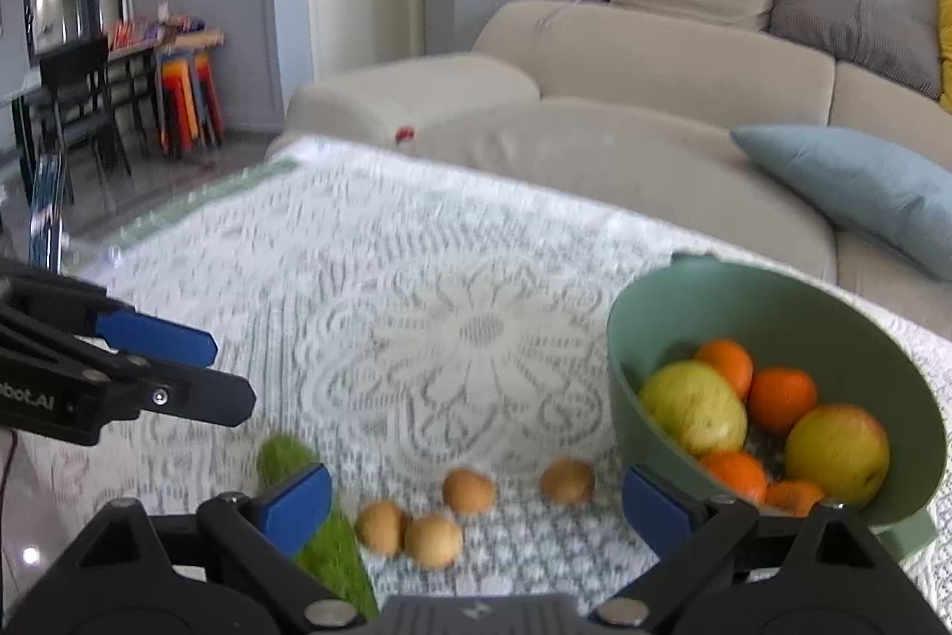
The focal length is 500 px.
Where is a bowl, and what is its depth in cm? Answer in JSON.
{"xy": [686, 303], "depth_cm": 28.3}
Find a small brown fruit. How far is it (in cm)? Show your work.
Position in the image: (568, 480)
Edge pixels: (541, 481), (594, 481)
Size in the image = 594 − 541 = 53 px
Physical size ≈ 2.6 cm
Distance from the camera = focal length × physical size ÷ size in the image = 500 × 2.6 ÷ 53 = 24.5 cm
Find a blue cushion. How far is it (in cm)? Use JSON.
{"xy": [878, 190], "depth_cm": 48.0}
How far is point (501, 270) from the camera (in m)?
0.43
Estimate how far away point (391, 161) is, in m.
0.67
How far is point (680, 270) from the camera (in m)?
0.27
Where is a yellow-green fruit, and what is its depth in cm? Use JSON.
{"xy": [837, 448], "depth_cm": 19.9}
